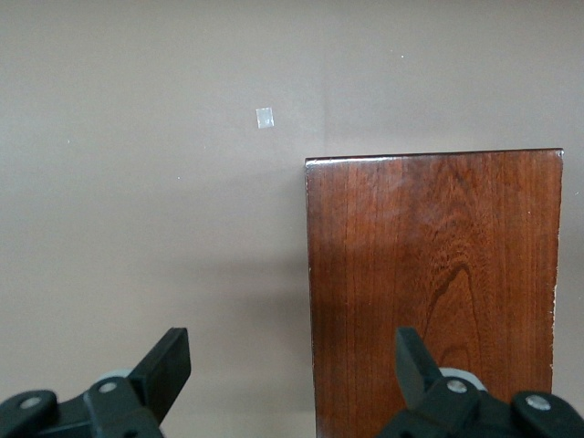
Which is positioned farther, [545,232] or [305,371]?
[305,371]

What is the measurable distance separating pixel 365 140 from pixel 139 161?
0.359 m

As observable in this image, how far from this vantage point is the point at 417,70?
1.764 ft

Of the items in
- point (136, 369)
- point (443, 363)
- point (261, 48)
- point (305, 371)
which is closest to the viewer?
point (136, 369)

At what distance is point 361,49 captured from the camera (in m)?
0.535

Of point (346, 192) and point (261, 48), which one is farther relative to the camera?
point (261, 48)

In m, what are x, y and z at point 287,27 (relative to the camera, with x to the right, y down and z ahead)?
(-0.010, -0.296, 0.533)

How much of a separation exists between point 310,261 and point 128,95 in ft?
1.341

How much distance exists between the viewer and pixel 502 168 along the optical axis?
0.349 meters

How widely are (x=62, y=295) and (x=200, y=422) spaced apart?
320 mm

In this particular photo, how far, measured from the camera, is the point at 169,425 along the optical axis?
0.614 metres

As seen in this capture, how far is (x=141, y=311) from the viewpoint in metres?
0.591

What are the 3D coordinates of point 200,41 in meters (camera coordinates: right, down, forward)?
(-0.144, -0.277, 0.537)

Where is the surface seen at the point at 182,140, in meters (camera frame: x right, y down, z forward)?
(-0.177, -0.129, 0.555)

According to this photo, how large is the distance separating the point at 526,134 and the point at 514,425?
0.578 m

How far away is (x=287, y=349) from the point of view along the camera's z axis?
1.949 feet

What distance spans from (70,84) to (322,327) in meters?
0.530

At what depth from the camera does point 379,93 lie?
54.3cm

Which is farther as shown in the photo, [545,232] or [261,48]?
[261,48]

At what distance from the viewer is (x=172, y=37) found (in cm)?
53.7

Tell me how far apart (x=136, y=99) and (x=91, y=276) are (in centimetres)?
29.8

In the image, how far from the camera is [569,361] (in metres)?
0.593

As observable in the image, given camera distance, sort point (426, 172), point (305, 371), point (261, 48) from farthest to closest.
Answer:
point (305, 371), point (261, 48), point (426, 172)
